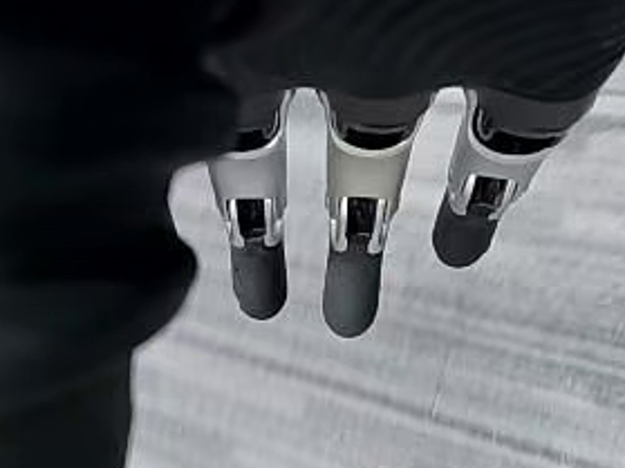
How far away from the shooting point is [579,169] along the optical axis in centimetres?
54.2

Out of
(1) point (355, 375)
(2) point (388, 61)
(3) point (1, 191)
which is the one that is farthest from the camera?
(1) point (355, 375)

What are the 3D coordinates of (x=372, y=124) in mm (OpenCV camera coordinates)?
(11, -19, 129)

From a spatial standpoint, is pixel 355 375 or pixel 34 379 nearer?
pixel 34 379

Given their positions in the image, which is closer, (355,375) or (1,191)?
(1,191)

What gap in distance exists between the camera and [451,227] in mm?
174

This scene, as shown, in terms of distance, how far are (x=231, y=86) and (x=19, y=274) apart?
0.03 m

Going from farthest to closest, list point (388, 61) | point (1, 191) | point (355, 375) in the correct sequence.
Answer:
point (355, 375) → point (388, 61) → point (1, 191)

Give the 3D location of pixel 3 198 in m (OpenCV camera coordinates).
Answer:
(-0.022, -0.002, 0.049)

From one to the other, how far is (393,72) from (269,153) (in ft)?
0.15

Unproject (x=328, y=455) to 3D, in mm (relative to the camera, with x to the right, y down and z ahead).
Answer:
(14, 201, 588)

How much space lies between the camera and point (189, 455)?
0.66m

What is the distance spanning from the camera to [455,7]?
78 millimetres

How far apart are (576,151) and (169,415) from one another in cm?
45.7

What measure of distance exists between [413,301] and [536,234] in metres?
0.11

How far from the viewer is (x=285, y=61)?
7.7cm

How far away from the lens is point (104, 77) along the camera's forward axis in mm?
51

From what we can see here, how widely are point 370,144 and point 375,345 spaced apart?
471 mm

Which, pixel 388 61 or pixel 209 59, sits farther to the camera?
pixel 388 61

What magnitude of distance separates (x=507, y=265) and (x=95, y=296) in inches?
20.70

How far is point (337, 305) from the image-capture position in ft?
0.60

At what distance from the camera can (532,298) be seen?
536 millimetres

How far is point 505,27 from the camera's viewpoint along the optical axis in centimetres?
8.2
